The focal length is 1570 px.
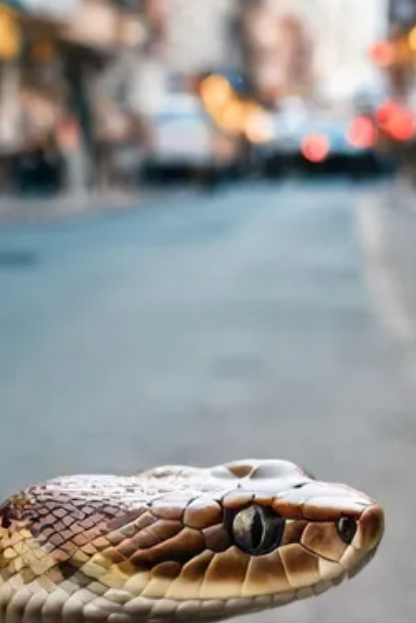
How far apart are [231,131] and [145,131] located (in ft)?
16.1

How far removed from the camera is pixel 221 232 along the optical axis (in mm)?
20031

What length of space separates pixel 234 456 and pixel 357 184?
41211mm

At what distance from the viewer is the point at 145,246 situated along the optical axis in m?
17.3

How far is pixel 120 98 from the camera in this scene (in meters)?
65.2

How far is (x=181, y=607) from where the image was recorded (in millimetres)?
1685

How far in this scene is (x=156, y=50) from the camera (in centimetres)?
7926

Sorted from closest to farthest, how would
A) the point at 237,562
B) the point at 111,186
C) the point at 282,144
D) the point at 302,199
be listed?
1. the point at 237,562
2. the point at 302,199
3. the point at 111,186
4. the point at 282,144

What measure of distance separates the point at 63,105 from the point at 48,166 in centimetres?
1840

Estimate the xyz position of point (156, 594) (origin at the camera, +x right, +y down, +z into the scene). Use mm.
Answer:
(-55, 303, 1676)

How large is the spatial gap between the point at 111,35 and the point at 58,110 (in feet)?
31.9

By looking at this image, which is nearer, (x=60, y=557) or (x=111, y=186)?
(x=60, y=557)

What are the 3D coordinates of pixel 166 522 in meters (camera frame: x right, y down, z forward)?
(-0.04, 0.23, 1.67)

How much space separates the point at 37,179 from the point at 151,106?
40.4 metres

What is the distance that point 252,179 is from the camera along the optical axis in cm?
5209

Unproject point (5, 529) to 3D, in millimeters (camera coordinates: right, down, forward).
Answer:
(-225, 243, 1742)

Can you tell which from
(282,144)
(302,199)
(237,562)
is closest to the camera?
(237,562)

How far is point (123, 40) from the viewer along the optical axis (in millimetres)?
61410

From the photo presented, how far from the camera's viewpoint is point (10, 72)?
4239 centimetres

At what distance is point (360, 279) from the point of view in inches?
501

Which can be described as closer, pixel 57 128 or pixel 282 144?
pixel 57 128

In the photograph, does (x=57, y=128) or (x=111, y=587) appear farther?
(x=57, y=128)

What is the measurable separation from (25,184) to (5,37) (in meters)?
9.00
